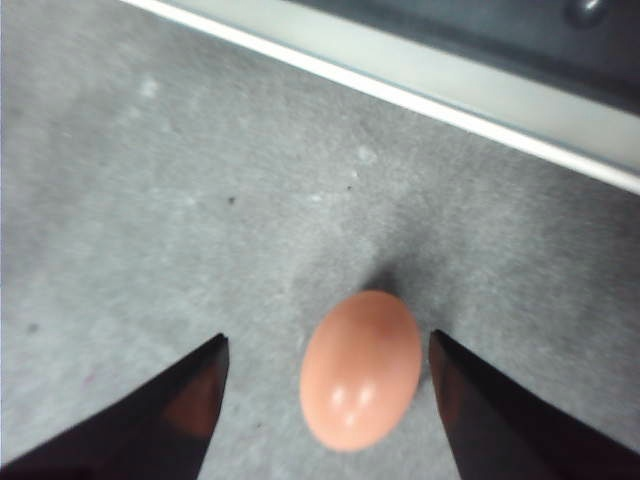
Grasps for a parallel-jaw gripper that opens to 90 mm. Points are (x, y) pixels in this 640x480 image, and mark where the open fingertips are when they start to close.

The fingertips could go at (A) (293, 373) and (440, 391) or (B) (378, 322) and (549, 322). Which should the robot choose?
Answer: A

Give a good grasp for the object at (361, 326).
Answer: [[286, 355], [451, 370]]

